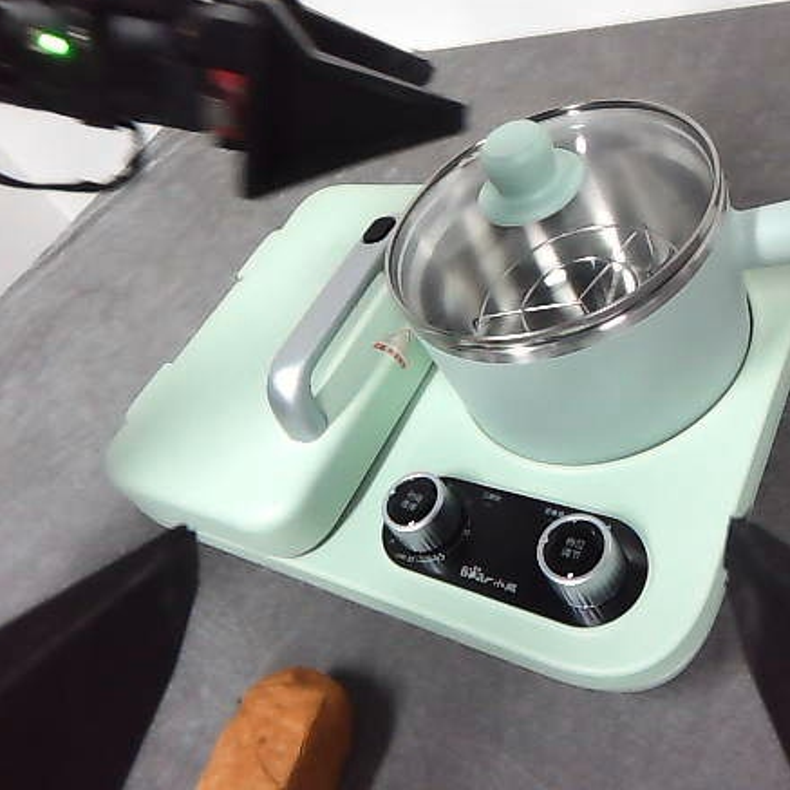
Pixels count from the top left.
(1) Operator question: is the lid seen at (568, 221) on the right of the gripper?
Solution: yes
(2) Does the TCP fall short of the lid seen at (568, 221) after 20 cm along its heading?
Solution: yes
